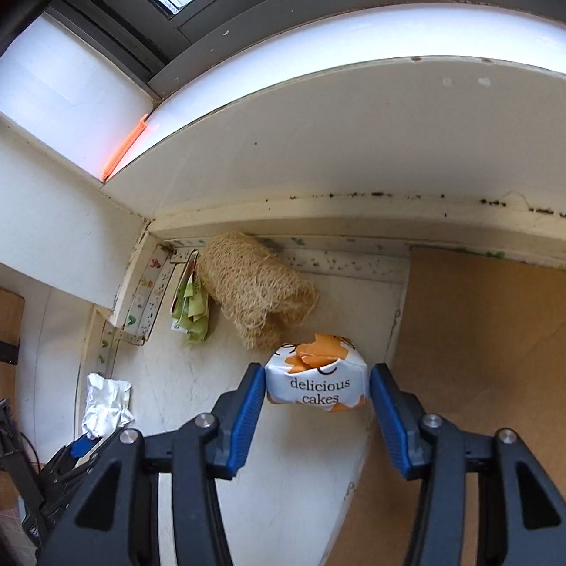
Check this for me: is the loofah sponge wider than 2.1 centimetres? yes
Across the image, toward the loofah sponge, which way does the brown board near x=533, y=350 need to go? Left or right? left
